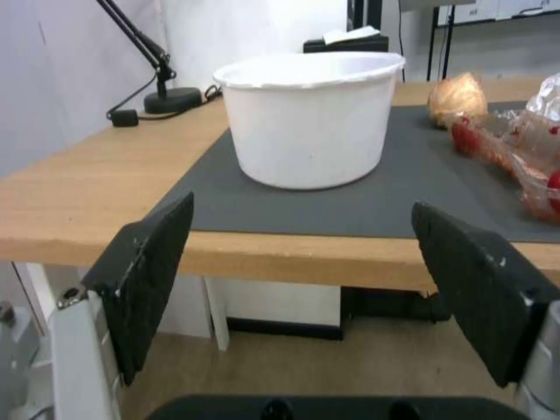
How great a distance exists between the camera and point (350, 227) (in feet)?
0.851

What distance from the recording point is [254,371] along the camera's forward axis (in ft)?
3.562

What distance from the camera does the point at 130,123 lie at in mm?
618

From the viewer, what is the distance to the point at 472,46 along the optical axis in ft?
8.778

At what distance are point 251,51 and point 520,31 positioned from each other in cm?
298.4

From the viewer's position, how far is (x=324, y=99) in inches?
10.48

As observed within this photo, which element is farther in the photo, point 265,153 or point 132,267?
point 265,153

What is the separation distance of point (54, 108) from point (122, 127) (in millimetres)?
609

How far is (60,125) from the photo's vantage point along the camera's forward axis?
101.6cm

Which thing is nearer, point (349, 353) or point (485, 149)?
point (485, 149)

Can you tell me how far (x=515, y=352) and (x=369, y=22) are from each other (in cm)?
98.5

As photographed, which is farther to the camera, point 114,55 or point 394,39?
point 394,39

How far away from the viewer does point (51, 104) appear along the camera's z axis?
0.993 meters

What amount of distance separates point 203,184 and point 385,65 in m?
0.253

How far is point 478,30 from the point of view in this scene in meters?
2.621

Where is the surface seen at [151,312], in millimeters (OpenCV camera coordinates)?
(-43, 25, 94)

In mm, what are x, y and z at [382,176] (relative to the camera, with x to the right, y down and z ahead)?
(119, -30, 329)

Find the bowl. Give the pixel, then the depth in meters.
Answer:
(310,116), 0.273 meters
